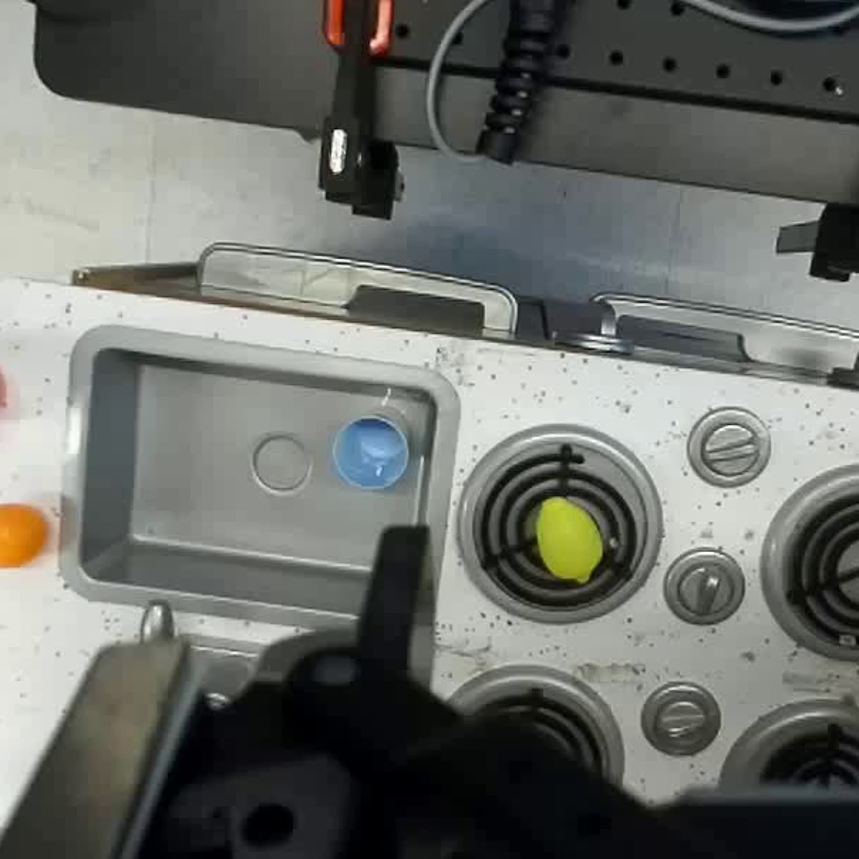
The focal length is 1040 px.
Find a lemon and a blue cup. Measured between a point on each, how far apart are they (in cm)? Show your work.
Lemon: at (569, 538), depth ≈ 64.4 cm
Blue cup: at (370, 452), depth ≈ 66.6 cm
Gap across the image ≈ 13.7 cm
Depth gap = 66.6 − 64.4 = 2.2 cm
Straight-line distance = √(gap across the image² + depth gap²) = √(13.7² + 2.2²) = 13.9 cm
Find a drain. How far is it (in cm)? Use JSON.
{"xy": [280, 464], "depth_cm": 73.9}
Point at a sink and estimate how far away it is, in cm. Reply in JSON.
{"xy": [204, 501], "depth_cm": 74.2}
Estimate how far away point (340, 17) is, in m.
0.483
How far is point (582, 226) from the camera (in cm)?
118.2
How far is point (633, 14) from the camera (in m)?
0.482
